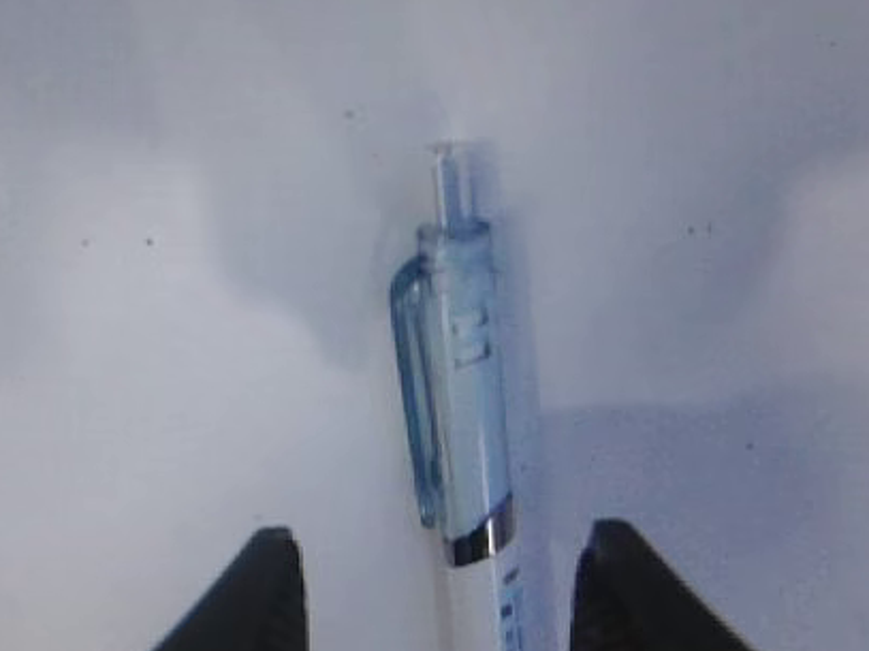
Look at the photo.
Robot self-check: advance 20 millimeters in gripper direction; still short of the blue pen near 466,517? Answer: yep
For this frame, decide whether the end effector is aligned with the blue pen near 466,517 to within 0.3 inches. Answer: nope
